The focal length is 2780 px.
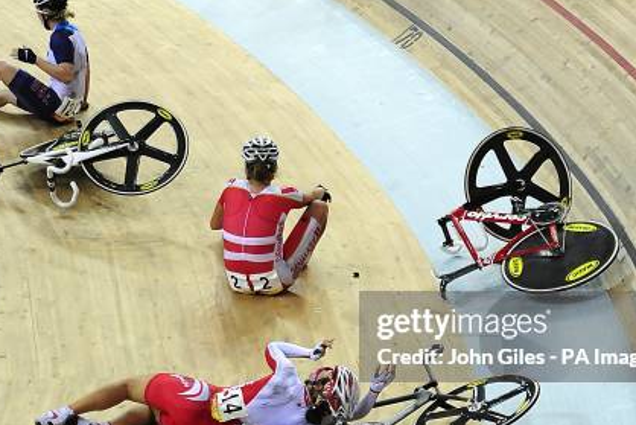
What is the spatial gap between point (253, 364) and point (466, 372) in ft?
2.95

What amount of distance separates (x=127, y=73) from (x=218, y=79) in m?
0.53

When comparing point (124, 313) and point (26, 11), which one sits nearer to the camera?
point (124, 313)

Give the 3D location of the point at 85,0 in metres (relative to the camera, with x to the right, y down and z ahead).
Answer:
(-1.45, -1.32, 17.38)

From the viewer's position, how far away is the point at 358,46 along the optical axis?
16.4m

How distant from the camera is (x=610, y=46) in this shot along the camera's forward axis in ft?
49.1

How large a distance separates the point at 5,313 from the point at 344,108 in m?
3.84

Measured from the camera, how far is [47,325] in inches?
470

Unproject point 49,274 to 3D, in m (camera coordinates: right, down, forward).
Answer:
(-1.22, 0.28, 12.57)

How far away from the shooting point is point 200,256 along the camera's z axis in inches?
514

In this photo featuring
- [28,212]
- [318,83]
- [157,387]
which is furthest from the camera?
[318,83]

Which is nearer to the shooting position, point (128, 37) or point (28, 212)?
point (28, 212)

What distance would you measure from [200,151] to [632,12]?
2.50m

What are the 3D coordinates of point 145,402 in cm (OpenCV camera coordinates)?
(-67, 74, 1080)

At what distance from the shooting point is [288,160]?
14.4 meters

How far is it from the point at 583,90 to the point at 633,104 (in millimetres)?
554

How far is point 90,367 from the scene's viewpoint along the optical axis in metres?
11.5

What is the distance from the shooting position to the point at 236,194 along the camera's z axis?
12255 mm

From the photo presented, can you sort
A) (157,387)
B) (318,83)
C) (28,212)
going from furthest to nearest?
(318,83), (28,212), (157,387)

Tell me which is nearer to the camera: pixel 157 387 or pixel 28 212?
pixel 157 387

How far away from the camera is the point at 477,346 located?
39.6ft

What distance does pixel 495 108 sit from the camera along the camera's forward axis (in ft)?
49.2

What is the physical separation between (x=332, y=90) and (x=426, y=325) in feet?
12.1
